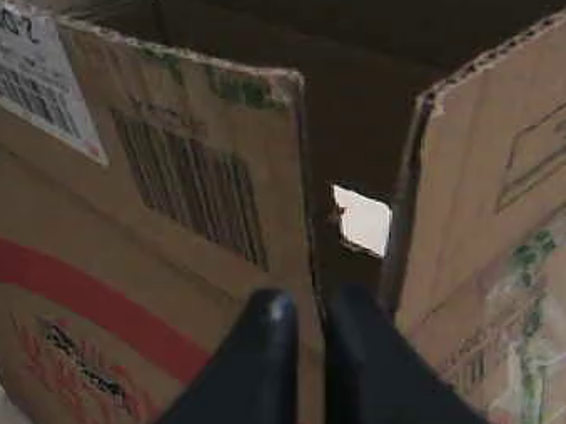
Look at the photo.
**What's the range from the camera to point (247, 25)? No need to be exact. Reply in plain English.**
Estimated at 35 cm.

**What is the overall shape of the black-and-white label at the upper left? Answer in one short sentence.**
The visible part of the label looks roughly rectangular.

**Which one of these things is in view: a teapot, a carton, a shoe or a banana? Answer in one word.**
Carton

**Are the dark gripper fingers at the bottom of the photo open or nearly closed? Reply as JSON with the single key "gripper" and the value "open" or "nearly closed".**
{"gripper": "nearly closed"}

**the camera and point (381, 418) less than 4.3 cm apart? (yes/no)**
No

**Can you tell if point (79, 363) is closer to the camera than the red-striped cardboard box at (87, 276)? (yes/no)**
No

